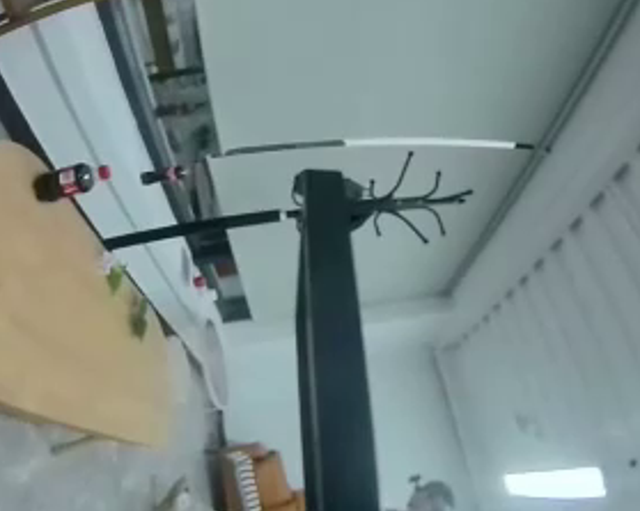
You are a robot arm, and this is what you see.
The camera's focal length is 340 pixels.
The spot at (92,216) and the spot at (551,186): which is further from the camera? The spot at (551,186).
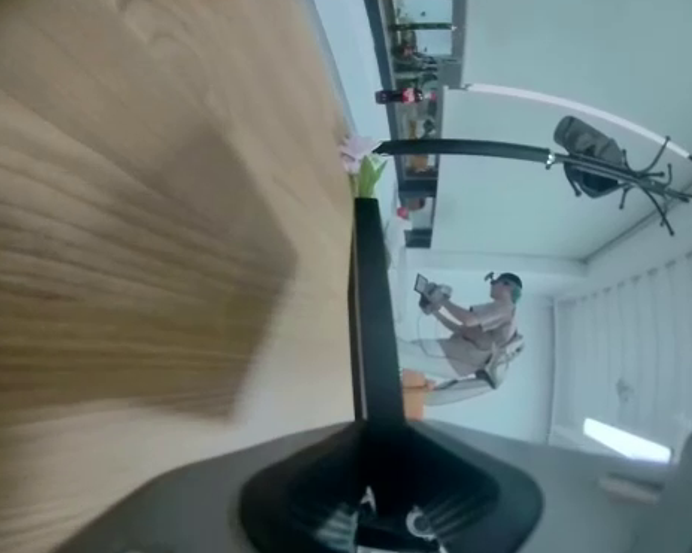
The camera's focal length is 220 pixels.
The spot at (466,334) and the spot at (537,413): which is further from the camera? The spot at (537,413).
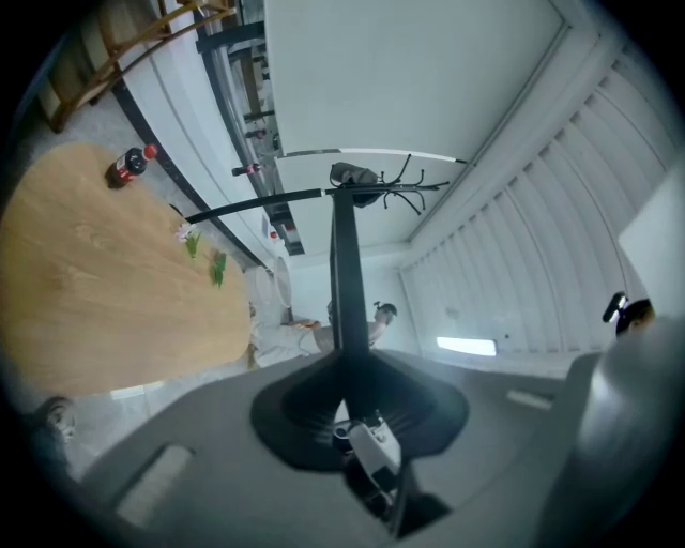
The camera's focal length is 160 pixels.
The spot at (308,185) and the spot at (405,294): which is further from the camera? The spot at (405,294).
